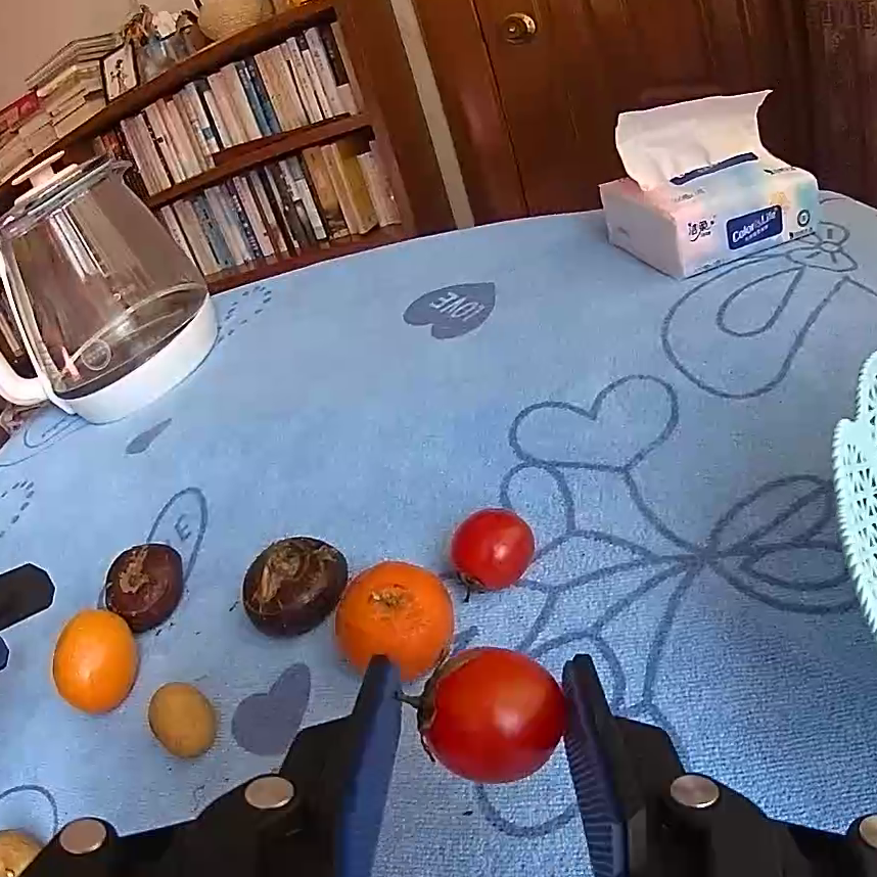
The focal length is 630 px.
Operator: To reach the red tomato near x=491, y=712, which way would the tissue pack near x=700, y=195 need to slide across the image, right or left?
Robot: left
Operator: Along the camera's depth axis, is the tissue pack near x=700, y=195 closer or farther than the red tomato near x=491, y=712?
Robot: farther
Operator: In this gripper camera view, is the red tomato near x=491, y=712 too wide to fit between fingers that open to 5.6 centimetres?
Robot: no
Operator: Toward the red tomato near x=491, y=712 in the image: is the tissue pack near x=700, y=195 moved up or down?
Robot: down
